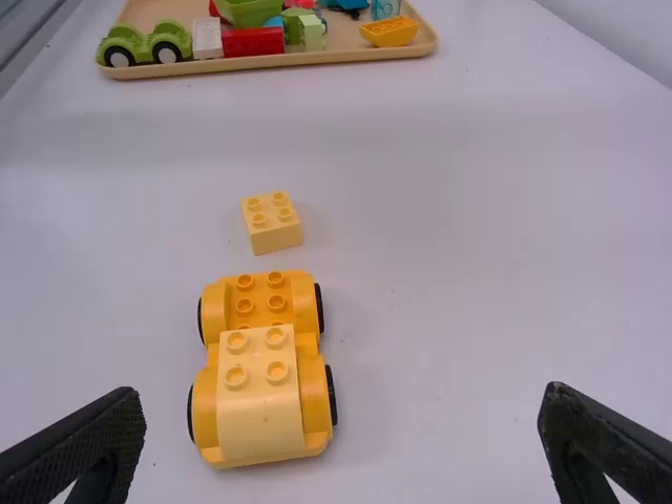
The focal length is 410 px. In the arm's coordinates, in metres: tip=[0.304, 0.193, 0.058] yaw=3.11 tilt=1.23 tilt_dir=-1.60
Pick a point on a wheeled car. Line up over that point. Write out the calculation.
Wheeled car: pixel (260, 403)
Where the gripper would land: below the picture
Offset right in the picture ≈ -0.030 m
Offset up in the picture ≈ 0.029 m
Picture right, in the arm's axes = (cos(yaw), sin(yaw)) = (cos(3.11), sin(3.11)) = (-1.000, 0.032)
Picture up, in the arm's axes = (-sin(yaw), cos(yaw)) = (-0.032, -1.000)
Move = offset right × picture right + offset up × picture up = -0.030 × (-1.000, 0.032) + 0.029 × (-0.032, -1.000) = (0.029, -0.030) m
New position = tip + move = (0.304, 0.193) + (0.029, -0.030) = (0.333, 0.163) m
Length of the move = √(0.029² + (-0.030)²) = 0.042 m
Lined up before moving (within 0.02 m)? 0.042 ≥ 0.02, so no
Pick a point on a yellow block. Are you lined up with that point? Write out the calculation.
Yellow block: pixel (274, 223)
Where the gripper would land: below the picture
Offset right in the picture ≈ -0.040 m
Offset up in the picture ≈ 0.151 m
Picture right, in the arm's axes = (cos(yaw), sin(yaw)) = (cos(3.11), sin(3.11)) = (-1.000, 0.032)
Picture up, in the arm's axes = (-sin(yaw), cos(yaw)) = (-0.032, -1.000)
Move = offset right × picture right + offset up × picture up = -0.040 × (-1.000, 0.032) + 0.151 × (-0.032, -1.000) = (0.035, -0.152) m
New position = tip + move = (0.304, 0.193) + (0.035, -0.152) = (0.339, 0.041) m
Length of the move = √(0.035² + (-0.152)²) = 0.156 m
Lined up (within 0.02 m)? 0.156 ≥ 0.02, so no
